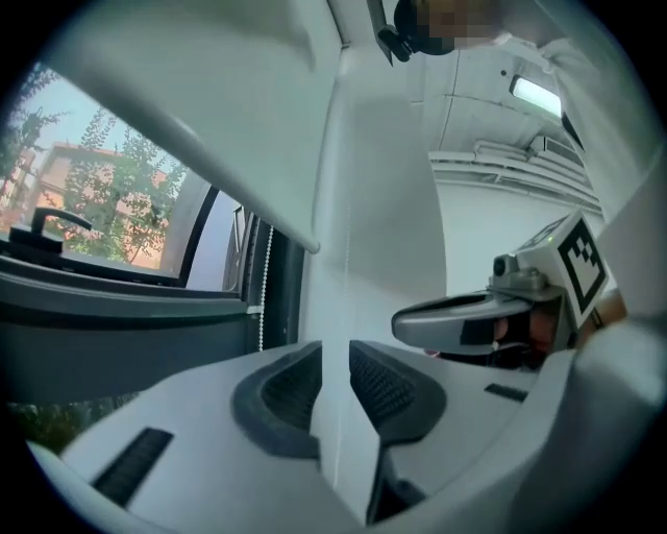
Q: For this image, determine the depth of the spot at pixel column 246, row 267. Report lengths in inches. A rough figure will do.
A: Approximately 8 in.
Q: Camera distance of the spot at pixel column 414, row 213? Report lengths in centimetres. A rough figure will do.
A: Approximately 23 cm.
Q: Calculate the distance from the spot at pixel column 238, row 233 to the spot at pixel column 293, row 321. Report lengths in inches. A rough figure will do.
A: Approximately 7 in.
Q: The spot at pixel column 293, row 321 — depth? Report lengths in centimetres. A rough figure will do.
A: Approximately 24 cm.
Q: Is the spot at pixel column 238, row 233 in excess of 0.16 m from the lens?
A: Yes.
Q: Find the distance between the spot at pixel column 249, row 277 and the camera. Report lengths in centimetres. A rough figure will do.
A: Approximately 21 cm.
